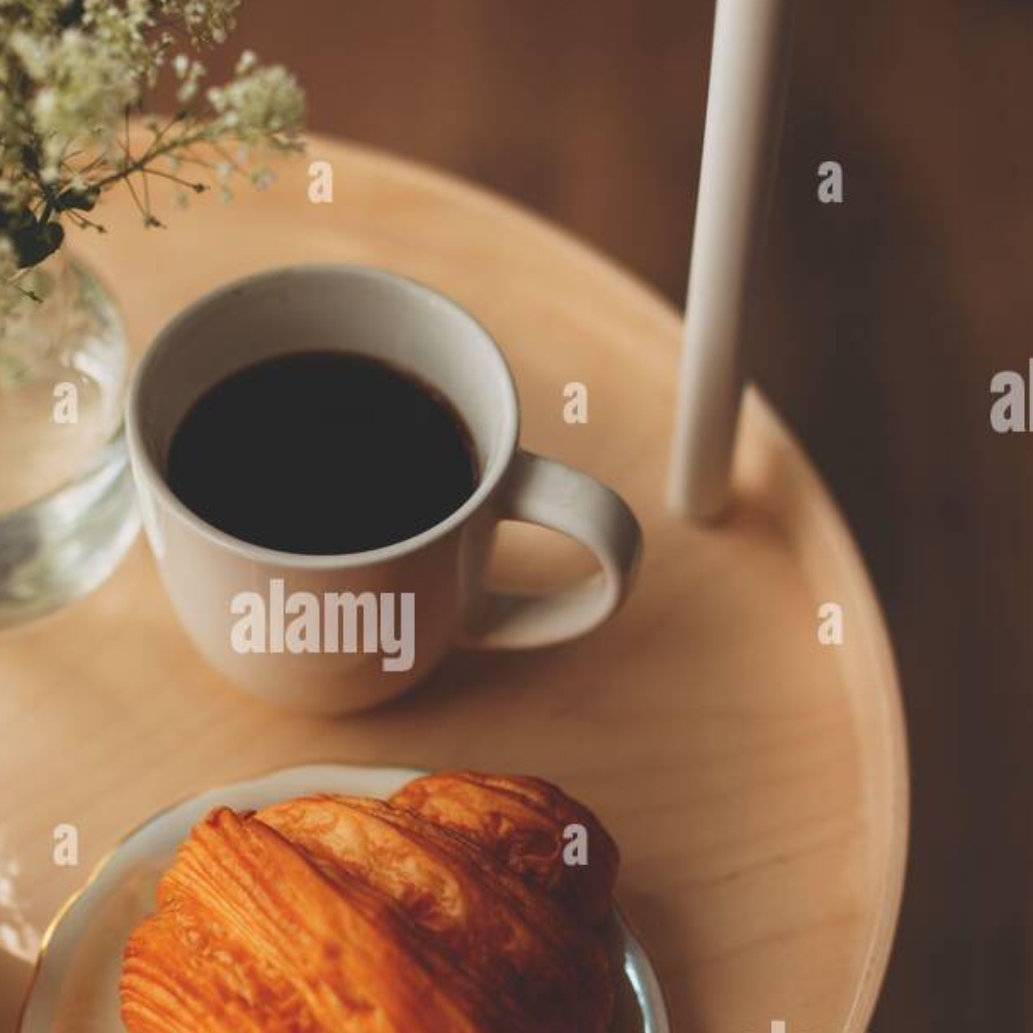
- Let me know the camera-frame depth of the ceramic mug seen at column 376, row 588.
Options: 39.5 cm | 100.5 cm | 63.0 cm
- 63.0 cm
